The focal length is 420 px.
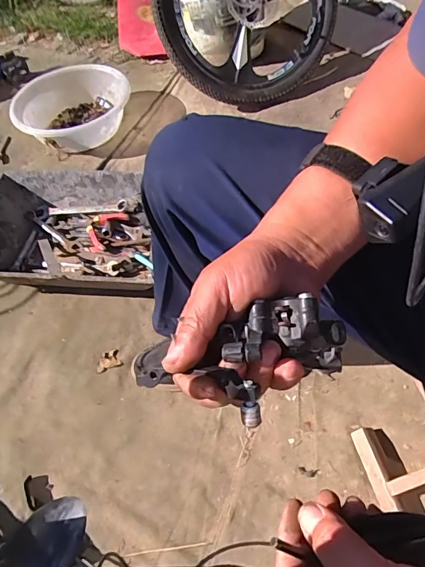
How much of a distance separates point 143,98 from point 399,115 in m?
1.148

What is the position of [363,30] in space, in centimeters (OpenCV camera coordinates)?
(50.0, -84.0, 137.6)

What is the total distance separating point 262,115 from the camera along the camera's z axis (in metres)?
1.224

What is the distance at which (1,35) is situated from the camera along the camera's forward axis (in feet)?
5.380

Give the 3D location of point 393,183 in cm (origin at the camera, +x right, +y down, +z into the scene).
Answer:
(11.5, -6.4, 26.8)

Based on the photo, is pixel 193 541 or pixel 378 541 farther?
pixel 193 541

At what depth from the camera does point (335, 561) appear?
218mm

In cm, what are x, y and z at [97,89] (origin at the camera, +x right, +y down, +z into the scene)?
(-35.9, -60.6, 129.0)

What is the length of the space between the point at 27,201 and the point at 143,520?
29.37 inches

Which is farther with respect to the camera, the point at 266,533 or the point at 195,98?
the point at 195,98

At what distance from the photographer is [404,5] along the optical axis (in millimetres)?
1401

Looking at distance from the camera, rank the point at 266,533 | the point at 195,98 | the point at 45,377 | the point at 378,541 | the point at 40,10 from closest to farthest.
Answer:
the point at 378,541
the point at 266,533
the point at 45,377
the point at 195,98
the point at 40,10

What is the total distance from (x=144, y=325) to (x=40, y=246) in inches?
12.35

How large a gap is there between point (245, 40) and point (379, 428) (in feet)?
3.253

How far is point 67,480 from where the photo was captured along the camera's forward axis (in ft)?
2.281

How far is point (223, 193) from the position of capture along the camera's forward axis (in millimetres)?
360

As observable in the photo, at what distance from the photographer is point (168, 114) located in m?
1.274

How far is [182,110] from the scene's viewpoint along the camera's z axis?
129.0 centimetres

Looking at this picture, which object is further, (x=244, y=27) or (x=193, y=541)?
(x=244, y=27)

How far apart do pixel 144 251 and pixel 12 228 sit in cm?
32.0

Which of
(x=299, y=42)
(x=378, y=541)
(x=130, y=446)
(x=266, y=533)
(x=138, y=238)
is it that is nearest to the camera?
(x=378, y=541)

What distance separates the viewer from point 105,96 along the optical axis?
131.6cm

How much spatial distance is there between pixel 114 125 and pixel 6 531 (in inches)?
38.62
